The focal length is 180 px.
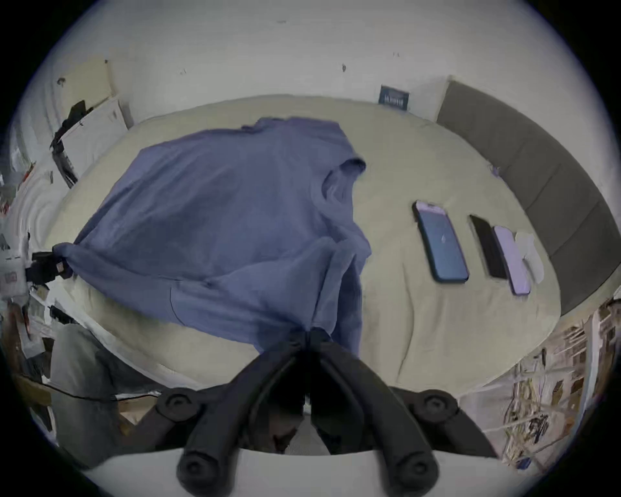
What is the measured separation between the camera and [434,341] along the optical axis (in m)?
0.167

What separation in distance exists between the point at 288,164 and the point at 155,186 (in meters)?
0.266

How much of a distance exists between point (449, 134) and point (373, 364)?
0.904 metres

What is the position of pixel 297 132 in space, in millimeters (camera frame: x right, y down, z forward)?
(-30, -267, 365)

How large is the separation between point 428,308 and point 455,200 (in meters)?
0.265

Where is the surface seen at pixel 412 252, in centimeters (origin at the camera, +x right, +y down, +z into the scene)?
(14.2, 0.5, 23.1)

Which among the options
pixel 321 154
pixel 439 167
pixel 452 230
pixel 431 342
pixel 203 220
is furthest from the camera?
pixel 439 167

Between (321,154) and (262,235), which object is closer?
(262,235)

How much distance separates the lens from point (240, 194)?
0.253m

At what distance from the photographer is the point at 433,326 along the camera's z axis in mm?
177

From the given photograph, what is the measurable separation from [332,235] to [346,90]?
102.6 centimetres

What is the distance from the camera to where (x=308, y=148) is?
324mm

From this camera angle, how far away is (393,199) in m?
0.282

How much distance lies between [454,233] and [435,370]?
220 millimetres

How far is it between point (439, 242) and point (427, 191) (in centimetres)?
12.9

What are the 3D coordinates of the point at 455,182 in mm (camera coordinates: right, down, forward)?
(350, -159, 335)

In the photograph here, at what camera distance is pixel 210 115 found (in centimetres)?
53.8

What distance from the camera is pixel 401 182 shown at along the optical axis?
312 millimetres

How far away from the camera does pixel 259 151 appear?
310mm

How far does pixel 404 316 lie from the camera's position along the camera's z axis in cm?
18.4

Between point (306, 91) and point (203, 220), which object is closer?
point (203, 220)

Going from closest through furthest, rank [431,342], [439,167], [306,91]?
1. [431,342]
2. [439,167]
3. [306,91]
